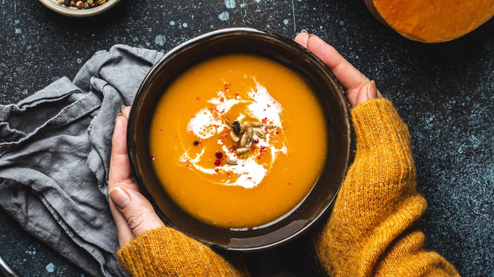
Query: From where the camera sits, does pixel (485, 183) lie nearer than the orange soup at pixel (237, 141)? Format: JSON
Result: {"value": false}
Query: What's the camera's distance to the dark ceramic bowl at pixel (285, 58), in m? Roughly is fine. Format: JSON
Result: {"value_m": 0.59}
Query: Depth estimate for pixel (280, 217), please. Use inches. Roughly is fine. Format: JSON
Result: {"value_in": 23}
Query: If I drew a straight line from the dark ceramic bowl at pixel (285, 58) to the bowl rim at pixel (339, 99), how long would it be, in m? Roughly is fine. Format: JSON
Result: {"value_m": 0.06}
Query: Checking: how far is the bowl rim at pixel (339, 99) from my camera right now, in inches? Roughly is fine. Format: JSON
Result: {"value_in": 23}
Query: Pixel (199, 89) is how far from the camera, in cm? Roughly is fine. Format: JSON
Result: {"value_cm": 59}
